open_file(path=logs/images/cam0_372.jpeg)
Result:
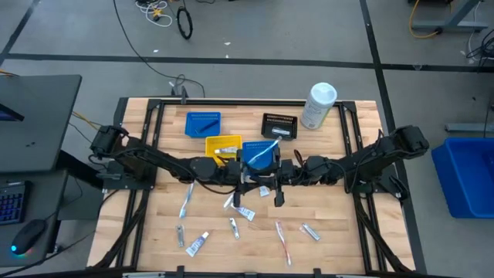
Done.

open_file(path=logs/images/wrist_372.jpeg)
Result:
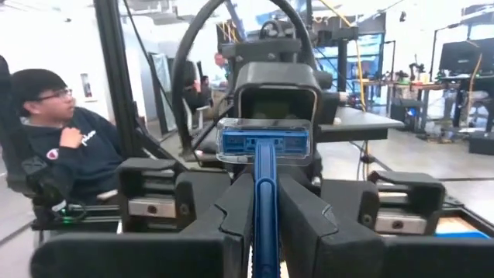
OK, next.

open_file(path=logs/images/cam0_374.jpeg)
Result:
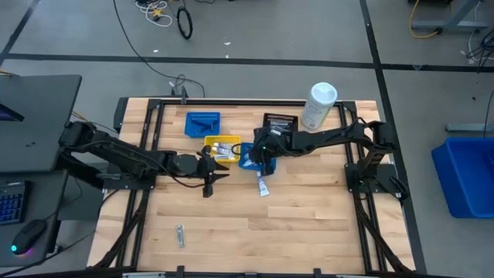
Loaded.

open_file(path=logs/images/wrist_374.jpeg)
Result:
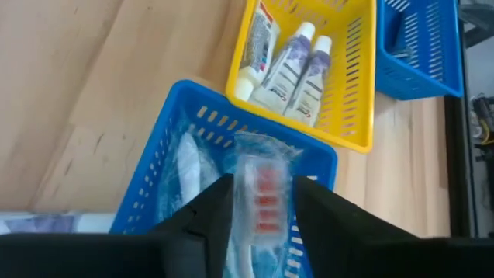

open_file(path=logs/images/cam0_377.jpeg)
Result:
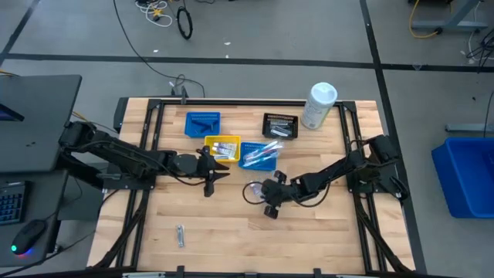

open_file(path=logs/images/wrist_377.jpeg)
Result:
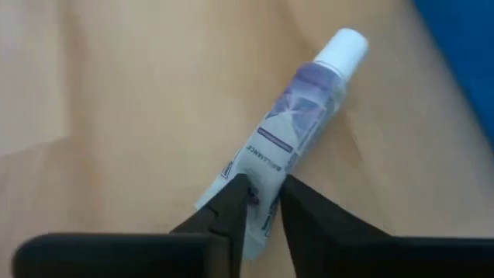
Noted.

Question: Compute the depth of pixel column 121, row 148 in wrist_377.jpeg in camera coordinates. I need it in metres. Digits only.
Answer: 0.13

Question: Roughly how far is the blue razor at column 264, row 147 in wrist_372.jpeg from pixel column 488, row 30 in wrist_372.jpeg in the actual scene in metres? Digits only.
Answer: 5.48

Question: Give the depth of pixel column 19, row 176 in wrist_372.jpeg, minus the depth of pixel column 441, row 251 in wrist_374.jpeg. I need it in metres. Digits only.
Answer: 0.53

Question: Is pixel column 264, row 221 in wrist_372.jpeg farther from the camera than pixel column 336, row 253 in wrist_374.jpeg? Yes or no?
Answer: yes

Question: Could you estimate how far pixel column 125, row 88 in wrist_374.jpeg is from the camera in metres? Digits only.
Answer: 0.18

